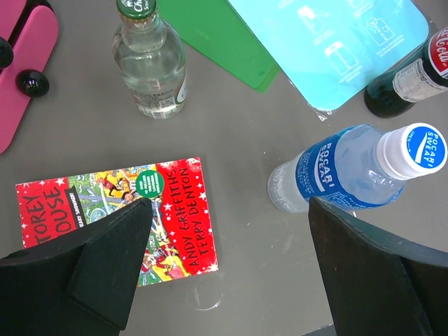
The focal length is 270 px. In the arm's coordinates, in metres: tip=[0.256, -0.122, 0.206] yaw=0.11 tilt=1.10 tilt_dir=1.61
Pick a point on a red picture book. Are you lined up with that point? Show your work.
Red picture book: at (105, 194)
Going straight down, the gripper lands at: (210, 217)
Gap right in the picture ≈ -0.117 m
Gap up in the picture ≈ 0.024 m
Picture right, in the arm's axes = (cos(yaw), sin(yaw)) = (cos(0.11), sin(0.11)) = (0.994, 0.110)
Picture up, in the arm's axes = (-sin(yaw), cos(yaw)) = (-0.110, 0.994)
Move = gap right × picture right + gap up × picture up = -0.117 × (0.994, 0.110) + 0.024 × (-0.110, 0.994) = (-0.119, 0.011) m
Target = tip + move = (0.256, -0.122) + (-0.119, 0.011) = (0.137, -0.111) m
Length of the move = √((-0.119)² + 0.011²) = 0.120 m
Lined up (within 0.02 m)? 0.120 ≥ 0.02, so no
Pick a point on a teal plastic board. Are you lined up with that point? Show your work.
Teal plastic board: at (336, 42)
Going straight down, the gripper lands at: (210, 217)
Gap right in the picture ≈ 0.179 m
Gap up in the picture ≈ 0.251 m
Picture right, in the arm's axes = (cos(yaw), sin(yaw)) = (cos(0.11), sin(0.11)) = (0.994, 0.110)
Picture up, in the arm's axes = (-sin(yaw), cos(yaw)) = (-0.110, 0.994)
Move = gap right × picture right + gap up × picture up = 0.179 × (0.994, 0.110) + 0.251 × (-0.110, 0.994) = (0.150, 0.269) m
Target = tip + move = (0.256, -0.122) + (0.150, 0.269) = (0.406, 0.147) m
Length of the move = √(0.150² + 0.269²) = 0.308 m
Lined up (within 0.02 m)? 0.308 ≥ 0.02, so no
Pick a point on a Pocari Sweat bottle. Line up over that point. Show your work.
Pocari Sweat bottle: at (343, 171)
Going straight down, the gripper lands at: (210, 217)
Gap right in the picture ≈ 0.082 m
Gap up in the picture ≈ 0.025 m
Picture right, in the arm's axes = (cos(yaw), sin(yaw)) = (cos(0.11), sin(0.11)) = (0.994, 0.110)
Picture up, in the arm's axes = (-sin(yaw), cos(yaw)) = (-0.110, 0.994)
Move = gap right × picture right + gap up × picture up = 0.082 × (0.994, 0.110) + 0.025 × (-0.110, 0.994) = (0.079, 0.034) m
Target = tip + move = (0.256, -0.122) + (0.079, 0.034) = (0.335, -0.088) m
Length of the move = √(0.079² + 0.034²) = 0.086 m
Lined up to begin with (within 0.02 m)? 0.086 ≥ 0.02, so no
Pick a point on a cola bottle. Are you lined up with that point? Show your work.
Cola bottle: at (406, 80)
Going straight down, the gripper lands at: (210, 217)
Gap right in the picture ≈ 0.220 m
Gap up in the picture ≈ 0.155 m
Picture right, in the arm's axes = (cos(yaw), sin(yaw)) = (cos(0.11), sin(0.11)) = (0.994, 0.110)
Picture up, in the arm's axes = (-sin(yaw), cos(yaw)) = (-0.110, 0.994)
Move = gap right × picture right + gap up × picture up = 0.220 × (0.994, 0.110) + 0.155 × (-0.110, 0.994) = (0.202, 0.178) m
Target = tip + move = (0.256, -0.122) + (0.202, 0.178) = (0.458, 0.056) m
Length of the move = √(0.202² + 0.178²) = 0.269 m
Lined up (within 0.02 m)? 0.269 ≥ 0.02, so no
